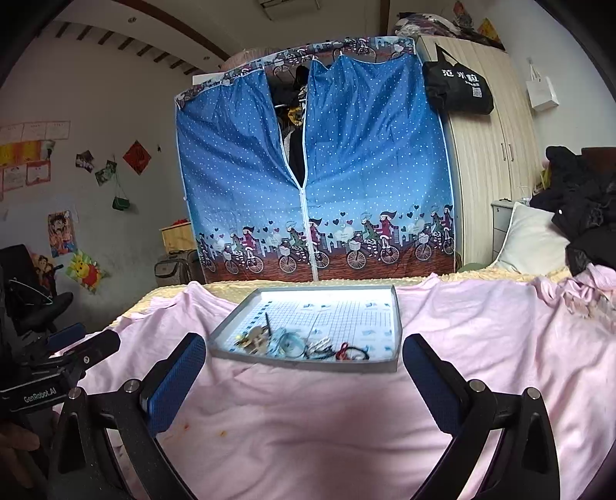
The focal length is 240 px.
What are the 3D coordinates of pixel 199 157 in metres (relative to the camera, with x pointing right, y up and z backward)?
(-0.628, 0.661, -1.211)

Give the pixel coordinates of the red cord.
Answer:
(342, 353)

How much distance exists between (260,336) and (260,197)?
0.94 m

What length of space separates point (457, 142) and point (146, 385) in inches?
54.45

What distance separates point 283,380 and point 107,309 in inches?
84.96

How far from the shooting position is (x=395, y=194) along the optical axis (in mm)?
1014

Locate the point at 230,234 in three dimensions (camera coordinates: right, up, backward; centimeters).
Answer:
(-42.2, 18.8, -129.1)

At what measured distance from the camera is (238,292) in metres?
0.69

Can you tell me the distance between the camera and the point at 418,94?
84.5 cm

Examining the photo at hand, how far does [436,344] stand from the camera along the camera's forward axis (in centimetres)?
33.1

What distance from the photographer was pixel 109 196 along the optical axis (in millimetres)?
1631

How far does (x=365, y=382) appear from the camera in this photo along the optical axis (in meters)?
0.30

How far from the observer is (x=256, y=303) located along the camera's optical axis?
1.938 feet

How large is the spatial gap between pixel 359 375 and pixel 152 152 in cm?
300.5

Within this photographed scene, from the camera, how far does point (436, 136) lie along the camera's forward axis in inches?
35.23

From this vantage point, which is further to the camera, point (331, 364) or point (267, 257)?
point (267, 257)

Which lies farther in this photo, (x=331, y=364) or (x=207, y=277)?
(x=207, y=277)

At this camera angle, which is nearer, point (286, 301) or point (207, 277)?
point (286, 301)
